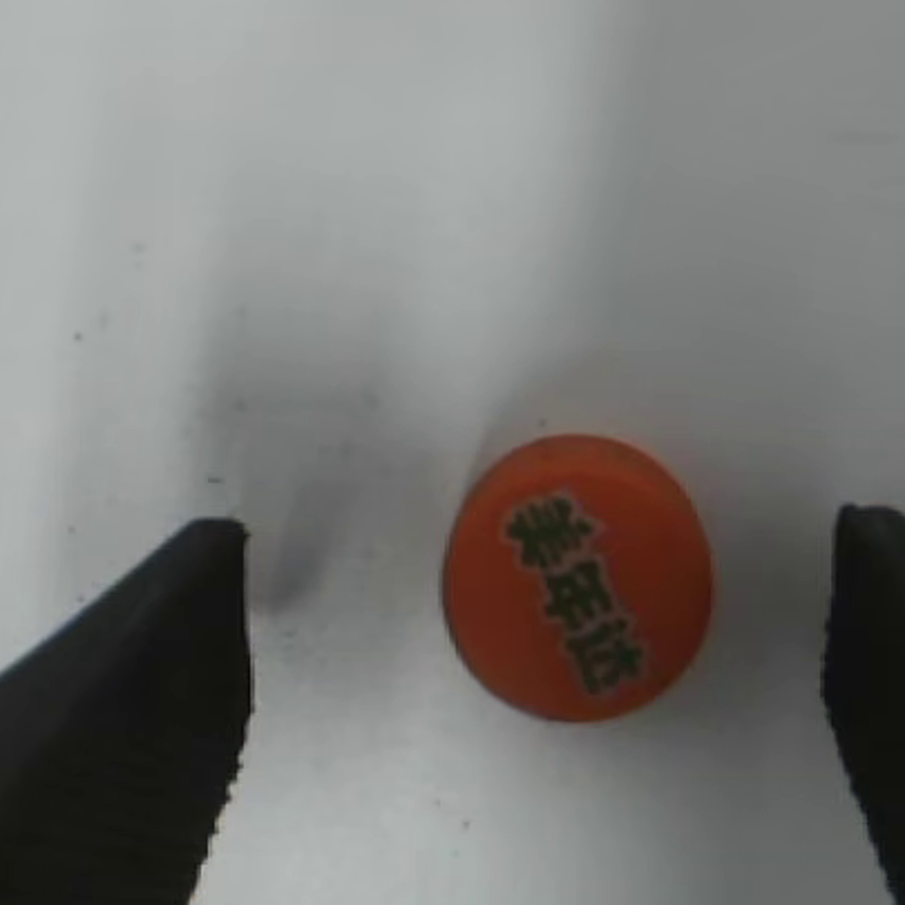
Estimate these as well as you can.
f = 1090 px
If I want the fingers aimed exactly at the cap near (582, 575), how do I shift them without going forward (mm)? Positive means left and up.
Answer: [-4, 9]
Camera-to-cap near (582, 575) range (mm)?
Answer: 110
